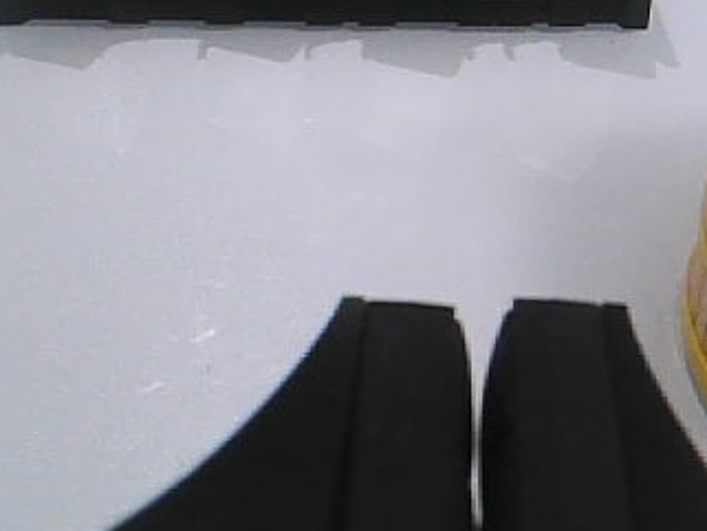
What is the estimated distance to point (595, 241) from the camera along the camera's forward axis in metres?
0.518

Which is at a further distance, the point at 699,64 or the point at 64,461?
the point at 699,64

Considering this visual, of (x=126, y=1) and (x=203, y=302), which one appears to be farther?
(x=126, y=1)

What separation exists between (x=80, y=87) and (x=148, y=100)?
4.2cm

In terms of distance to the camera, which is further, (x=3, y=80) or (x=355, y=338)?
(x=3, y=80)

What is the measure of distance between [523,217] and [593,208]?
0.038 meters

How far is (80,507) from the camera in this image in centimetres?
42.0

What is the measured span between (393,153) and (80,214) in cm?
15.9

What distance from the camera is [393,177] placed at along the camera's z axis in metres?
0.560

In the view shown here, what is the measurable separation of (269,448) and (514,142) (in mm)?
507

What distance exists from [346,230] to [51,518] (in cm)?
18.5

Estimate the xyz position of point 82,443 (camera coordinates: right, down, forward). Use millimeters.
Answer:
(-102, 66, 440)

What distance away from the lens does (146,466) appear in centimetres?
43.0

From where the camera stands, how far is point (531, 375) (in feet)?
0.327

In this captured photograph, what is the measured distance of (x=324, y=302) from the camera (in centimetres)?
49.2

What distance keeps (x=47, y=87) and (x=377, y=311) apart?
0.556 m

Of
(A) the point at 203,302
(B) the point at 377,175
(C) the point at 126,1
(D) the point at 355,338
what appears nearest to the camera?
(D) the point at 355,338

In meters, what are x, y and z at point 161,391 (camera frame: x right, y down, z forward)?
(-0.076, 0.049, 0.457)

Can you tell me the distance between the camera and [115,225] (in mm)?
537

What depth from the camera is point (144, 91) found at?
622 millimetres

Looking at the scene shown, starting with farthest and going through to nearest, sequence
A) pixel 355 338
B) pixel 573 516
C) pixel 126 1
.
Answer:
pixel 126 1
pixel 355 338
pixel 573 516

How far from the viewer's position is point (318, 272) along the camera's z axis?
507 mm

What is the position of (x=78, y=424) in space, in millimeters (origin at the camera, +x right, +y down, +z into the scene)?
(-105, 60, 447)
